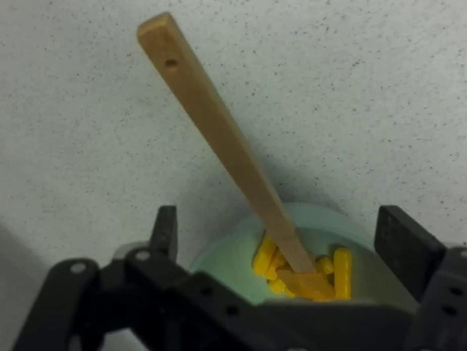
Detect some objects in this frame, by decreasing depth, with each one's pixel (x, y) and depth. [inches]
- yellow piece: [277, 286], 13.4 in
- yellow piece: [270, 274], 13.1 in
- yellow piece: [263, 258], 12.9 in
- yellow piece: [325, 265], 11.9 in
- yellow piece: [342, 256], 11.7 in
- yellow piece: [313, 286], 11.5 in
- wooden spatula: [160, 37], 4.6 in

